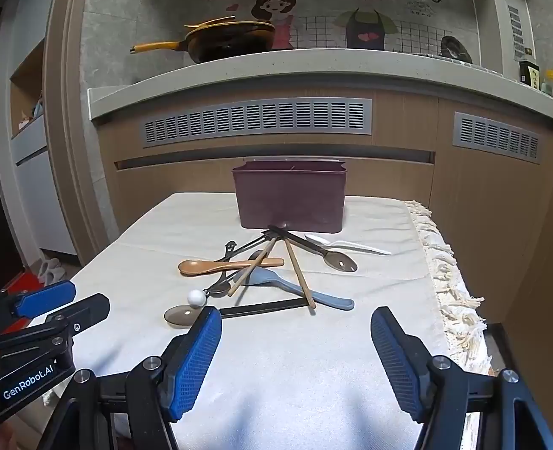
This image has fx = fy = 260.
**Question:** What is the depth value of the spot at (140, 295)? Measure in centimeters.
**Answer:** 30.5 centimeters.

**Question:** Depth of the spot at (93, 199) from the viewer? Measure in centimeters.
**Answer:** 67.1 centimeters.

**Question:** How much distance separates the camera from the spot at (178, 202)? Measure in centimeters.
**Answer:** 61.0 centimeters.

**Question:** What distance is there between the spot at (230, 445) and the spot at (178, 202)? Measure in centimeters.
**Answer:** 55.6 centimeters.

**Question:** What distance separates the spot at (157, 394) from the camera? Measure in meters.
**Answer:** 0.061 meters.

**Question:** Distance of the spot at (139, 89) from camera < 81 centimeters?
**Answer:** Yes.

